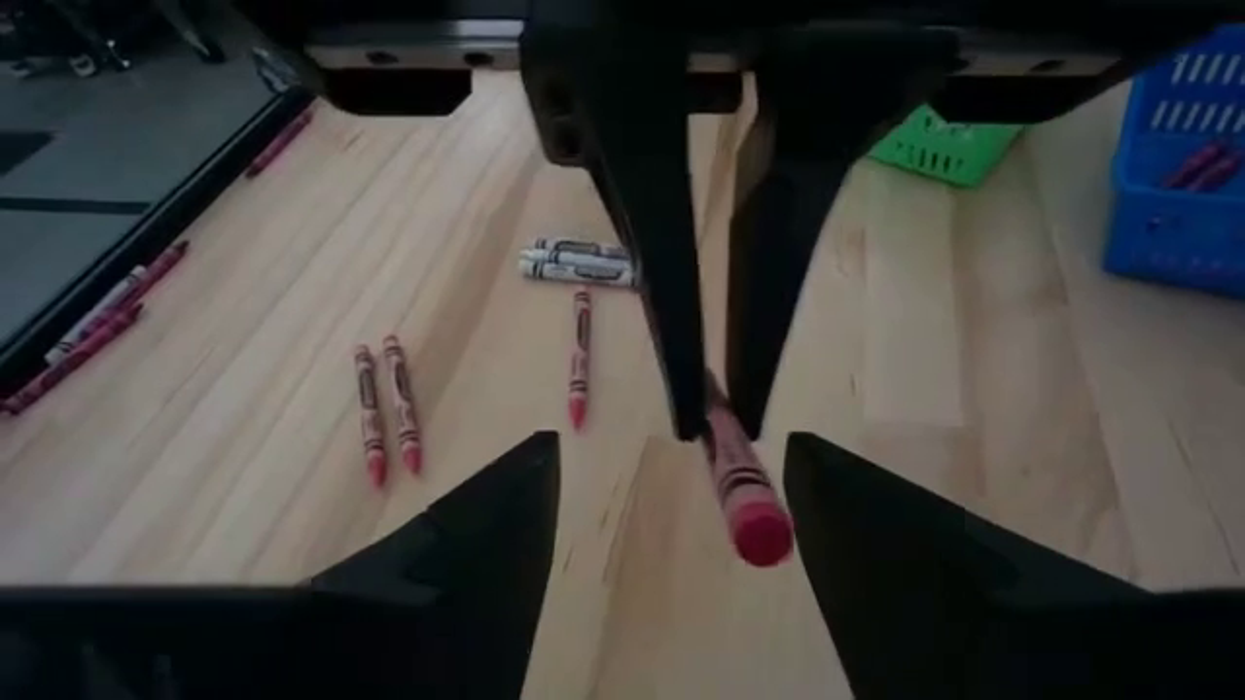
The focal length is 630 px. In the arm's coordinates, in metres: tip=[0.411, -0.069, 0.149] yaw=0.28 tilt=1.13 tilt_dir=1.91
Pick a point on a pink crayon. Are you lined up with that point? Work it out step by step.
Pink crayon: pixel (576, 405)
Spot straight below the gripper: below the image
Gap right in the image ~ -0.054 m
Gap up in the image ~ 0.132 m
Image right, in the arm's axes = (cos(yaw), sin(yaw)) = (cos(0.28), sin(0.28)) = (0.961, 0.276)
Image up, in the arm's axes = (-sin(yaw), cos(yaw)) = (-0.276, 0.961)
Move = gap right * image right + gap up * image up = -0.054 * (0.961, 0.276) + 0.132 * (-0.276, 0.961) = (-0.088, 0.112) m
Target = tip + move = (0.411, -0.069) + (-0.088, 0.112) = (0.323, 0.043) m
Distance to move = sqrt((-0.088)**2 + 0.112**2) = 0.142 m
Lined up (within 0.02 m)? 0.142 >= 0.02, so no
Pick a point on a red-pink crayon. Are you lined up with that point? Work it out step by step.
Red-pink crayon: pixel (759, 522)
Spot straight below the gripper: below the image
Gap right in the image ~ 0.010 m
Gap up in the image ~ -0.019 m (measured parallel to the ground, though from here the point appears above the landing spot)
Image right, in the arm's axes = (cos(yaw), sin(yaw)) = (cos(0.28), sin(0.28)) = (0.961, 0.276)
Image up, in the arm's axes = (-sin(yaw), cos(yaw)) = (-0.276, 0.961)
Move = gap right * image right + gap up * image up = 0.010 * (0.961, 0.276) + (-0.019) * (-0.276, 0.961) = (0.015, -0.015) m
Target = tip + move = (0.411, -0.069) + (0.015, -0.015) = (0.426, -0.084) m
Distance to move = sqrt(0.015**2 + (-0.015)**2) = 0.021 m
Lined up (within 0.02 m)? 0.021 >= 0.02, so no
